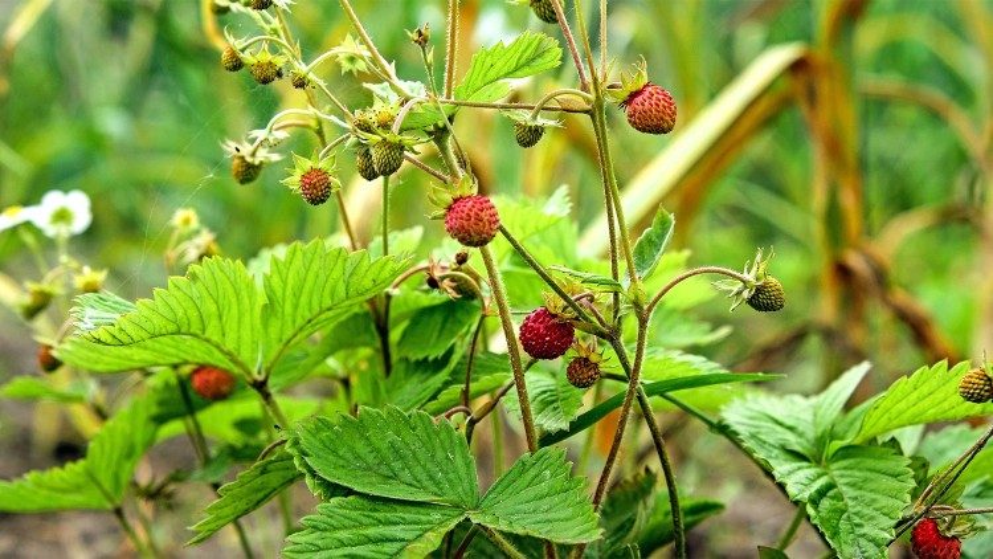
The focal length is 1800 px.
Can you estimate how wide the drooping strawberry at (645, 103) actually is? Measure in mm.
9 millimetres.
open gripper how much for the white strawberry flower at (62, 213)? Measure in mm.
18 millimetres.
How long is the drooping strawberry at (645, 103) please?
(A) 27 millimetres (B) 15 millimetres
(B)
